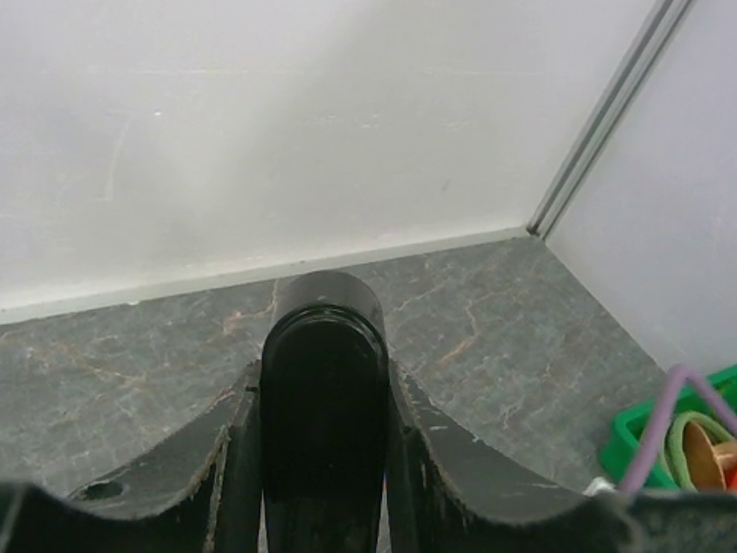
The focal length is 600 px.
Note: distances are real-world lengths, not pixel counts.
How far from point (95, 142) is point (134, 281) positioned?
0.562 ft

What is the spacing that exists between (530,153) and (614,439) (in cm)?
39.8

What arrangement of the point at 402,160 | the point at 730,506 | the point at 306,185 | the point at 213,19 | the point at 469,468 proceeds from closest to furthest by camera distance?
the point at 730,506, the point at 469,468, the point at 213,19, the point at 306,185, the point at 402,160

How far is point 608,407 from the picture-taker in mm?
689

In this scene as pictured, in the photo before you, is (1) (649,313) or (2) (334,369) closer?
(2) (334,369)

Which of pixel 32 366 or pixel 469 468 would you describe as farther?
pixel 32 366

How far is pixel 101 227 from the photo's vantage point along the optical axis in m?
0.57

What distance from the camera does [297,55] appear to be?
55.3cm

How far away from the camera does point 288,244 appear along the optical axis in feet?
2.35

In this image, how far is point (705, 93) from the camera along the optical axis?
723 millimetres

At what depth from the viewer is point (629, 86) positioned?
783 mm

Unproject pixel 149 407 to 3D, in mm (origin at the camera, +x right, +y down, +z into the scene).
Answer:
(-200, 120, 531)

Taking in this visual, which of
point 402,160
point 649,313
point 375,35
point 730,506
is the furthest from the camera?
point 649,313

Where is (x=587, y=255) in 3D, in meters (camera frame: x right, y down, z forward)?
(0.318, -0.030, 0.892)

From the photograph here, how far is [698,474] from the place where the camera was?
58.4 cm

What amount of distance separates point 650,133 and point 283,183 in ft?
1.57

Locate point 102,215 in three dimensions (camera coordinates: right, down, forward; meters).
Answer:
(-0.256, -0.059, 0.562)

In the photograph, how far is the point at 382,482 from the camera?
131mm

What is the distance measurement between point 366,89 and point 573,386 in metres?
0.41

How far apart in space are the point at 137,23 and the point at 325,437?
44.4 centimetres

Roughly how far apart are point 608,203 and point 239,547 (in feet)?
2.77

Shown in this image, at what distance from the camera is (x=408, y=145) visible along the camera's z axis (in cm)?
70.1
